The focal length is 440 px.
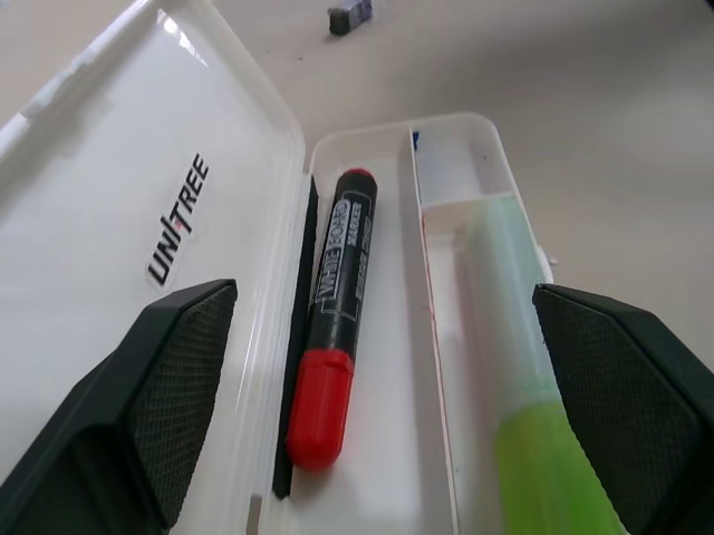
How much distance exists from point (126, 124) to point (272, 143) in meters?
0.084

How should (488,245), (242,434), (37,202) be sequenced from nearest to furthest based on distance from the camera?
(37,202) → (242,434) → (488,245)

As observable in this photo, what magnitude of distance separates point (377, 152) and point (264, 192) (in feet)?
0.255

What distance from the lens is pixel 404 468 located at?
13.3 cm

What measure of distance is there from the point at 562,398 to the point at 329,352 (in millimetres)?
73

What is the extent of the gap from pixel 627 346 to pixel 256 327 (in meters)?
0.108

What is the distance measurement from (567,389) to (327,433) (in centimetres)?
6.9

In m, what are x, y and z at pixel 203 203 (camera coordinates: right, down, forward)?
(-0.049, -0.021, 0.141)

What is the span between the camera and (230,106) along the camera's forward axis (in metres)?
0.177

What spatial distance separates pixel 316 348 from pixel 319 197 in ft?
0.302

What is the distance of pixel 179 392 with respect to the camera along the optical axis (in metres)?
0.070

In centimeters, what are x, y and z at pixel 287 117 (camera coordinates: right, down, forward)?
(-3.3, -7.3, 21.2)

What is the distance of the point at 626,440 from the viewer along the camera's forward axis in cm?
6.8

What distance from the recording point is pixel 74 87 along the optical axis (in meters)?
0.107

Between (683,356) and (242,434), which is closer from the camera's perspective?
(683,356)

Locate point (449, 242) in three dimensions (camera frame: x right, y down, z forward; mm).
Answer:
(40, -11, 191)

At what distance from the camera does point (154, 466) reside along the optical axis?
0.204ft

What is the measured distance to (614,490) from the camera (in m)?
0.072

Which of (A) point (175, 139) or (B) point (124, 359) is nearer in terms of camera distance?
(B) point (124, 359)

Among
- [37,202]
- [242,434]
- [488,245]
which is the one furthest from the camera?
[488,245]

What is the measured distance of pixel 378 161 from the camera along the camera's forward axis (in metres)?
0.233

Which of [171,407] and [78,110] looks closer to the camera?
[171,407]

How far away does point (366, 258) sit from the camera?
6.67 inches
